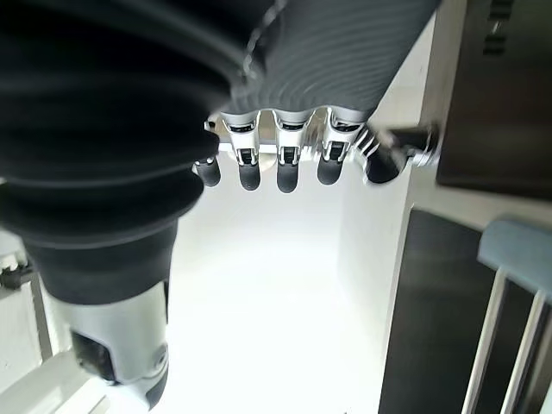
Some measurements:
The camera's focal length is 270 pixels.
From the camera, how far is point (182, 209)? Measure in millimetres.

about 66 millimetres

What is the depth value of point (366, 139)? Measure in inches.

about 10.2 inches

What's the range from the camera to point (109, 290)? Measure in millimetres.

about 62 millimetres

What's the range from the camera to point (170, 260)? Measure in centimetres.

about 7.3 centimetres

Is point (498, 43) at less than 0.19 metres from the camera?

nope

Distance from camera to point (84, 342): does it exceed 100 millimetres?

nope

